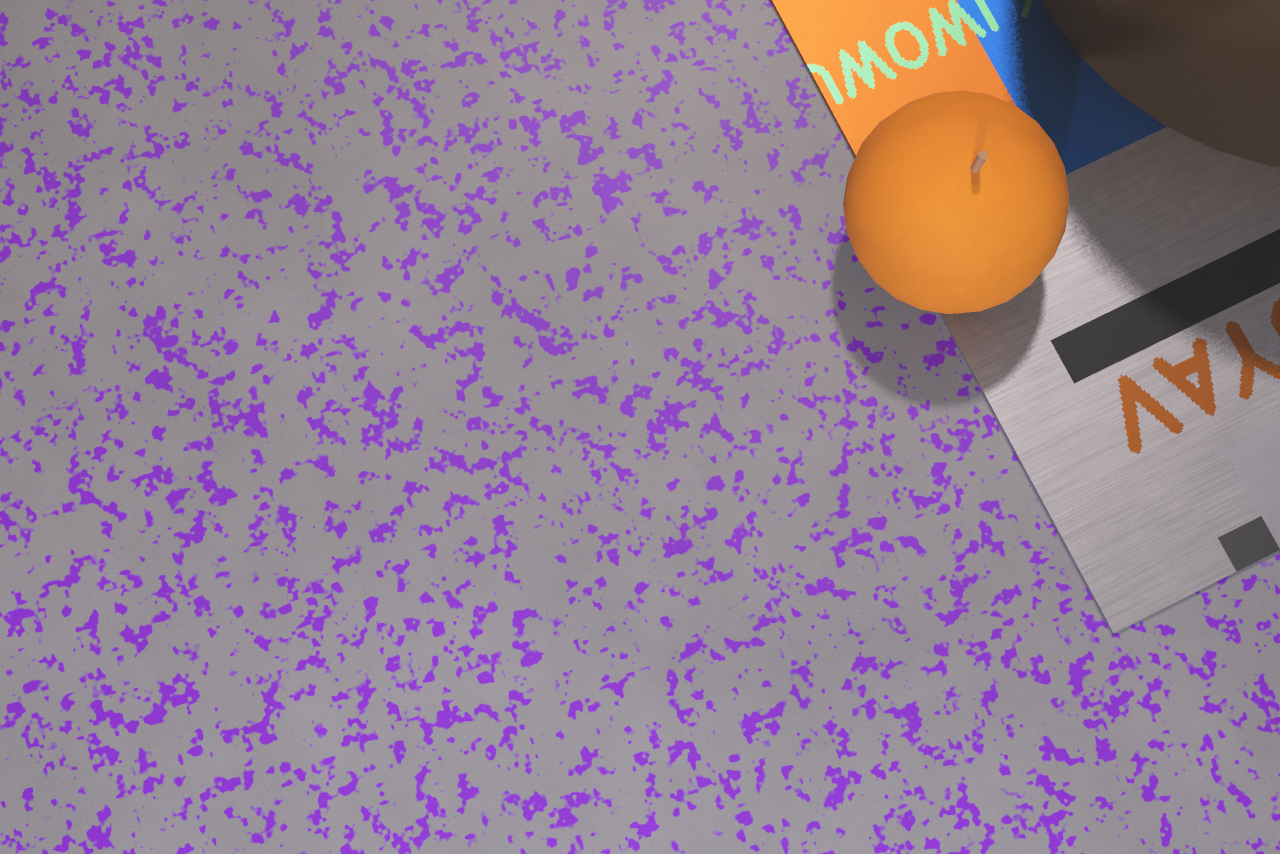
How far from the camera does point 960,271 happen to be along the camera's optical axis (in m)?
0.439

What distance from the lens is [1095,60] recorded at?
49.5cm

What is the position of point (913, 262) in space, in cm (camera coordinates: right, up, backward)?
(7.4, 4.5, -44.2)

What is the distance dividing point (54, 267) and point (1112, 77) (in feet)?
1.063

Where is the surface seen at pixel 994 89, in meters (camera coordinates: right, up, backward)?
(0.108, 0.103, -0.498)

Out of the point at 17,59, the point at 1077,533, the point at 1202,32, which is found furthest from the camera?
the point at 17,59

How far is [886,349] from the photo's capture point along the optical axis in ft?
1.592

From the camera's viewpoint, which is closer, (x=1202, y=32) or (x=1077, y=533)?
(x=1202, y=32)

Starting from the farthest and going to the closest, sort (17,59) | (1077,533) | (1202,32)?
1. (17,59)
2. (1077,533)
3. (1202,32)

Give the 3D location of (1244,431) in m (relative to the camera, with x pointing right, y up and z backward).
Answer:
(0.177, -0.001, -0.478)

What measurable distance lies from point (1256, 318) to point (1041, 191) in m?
0.094

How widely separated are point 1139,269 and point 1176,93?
0.171 ft

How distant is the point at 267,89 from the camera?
501 millimetres

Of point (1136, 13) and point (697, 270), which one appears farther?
point (697, 270)

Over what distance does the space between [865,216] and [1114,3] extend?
0.097 meters

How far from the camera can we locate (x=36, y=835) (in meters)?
0.459

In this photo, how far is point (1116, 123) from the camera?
496mm

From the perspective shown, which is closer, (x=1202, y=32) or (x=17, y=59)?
(x=1202, y=32)

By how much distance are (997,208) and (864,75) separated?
0.285 ft

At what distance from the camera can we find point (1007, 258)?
43.8cm

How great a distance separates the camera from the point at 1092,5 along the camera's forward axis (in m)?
0.474

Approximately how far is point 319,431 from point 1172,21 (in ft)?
0.875

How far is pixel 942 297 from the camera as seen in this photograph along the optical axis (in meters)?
0.449
